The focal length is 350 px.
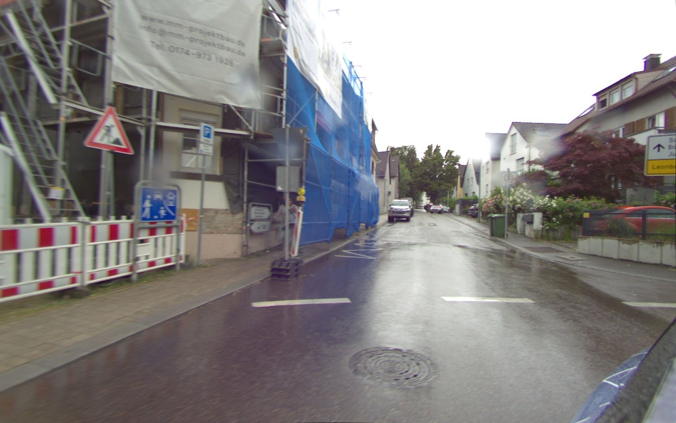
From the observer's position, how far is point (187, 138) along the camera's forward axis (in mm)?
8719

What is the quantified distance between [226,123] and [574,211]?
14.5m

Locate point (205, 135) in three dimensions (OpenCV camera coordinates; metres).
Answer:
(-2.73, -1.46, 7.45)

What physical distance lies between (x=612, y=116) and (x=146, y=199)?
28.2 meters

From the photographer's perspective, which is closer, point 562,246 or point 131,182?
point 131,182

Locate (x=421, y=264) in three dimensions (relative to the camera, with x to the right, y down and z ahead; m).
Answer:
(2.19, 1.36, 8.72)

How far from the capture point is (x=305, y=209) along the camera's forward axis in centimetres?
866

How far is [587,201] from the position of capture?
15.0m

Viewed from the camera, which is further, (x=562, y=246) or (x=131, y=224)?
(x=562, y=246)

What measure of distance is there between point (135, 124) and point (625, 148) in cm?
1972

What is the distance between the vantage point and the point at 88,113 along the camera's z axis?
267 inches

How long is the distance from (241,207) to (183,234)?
4.94ft

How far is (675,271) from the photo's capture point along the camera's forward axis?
323 inches

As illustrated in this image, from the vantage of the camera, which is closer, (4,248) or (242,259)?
(4,248)

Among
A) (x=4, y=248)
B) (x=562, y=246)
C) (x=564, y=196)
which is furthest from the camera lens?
(x=564, y=196)

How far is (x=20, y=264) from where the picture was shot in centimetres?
715

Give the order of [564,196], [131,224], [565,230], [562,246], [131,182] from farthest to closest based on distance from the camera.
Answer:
[564,196]
[565,230]
[562,246]
[131,182]
[131,224]

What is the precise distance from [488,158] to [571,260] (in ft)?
131

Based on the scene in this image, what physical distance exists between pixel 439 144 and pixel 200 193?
65.5 metres

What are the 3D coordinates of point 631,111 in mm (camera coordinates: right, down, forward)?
(18278, -5674, 21434)

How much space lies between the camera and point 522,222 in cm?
1800

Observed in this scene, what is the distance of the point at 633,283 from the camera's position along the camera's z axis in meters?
7.07

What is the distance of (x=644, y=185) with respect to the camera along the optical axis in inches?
720
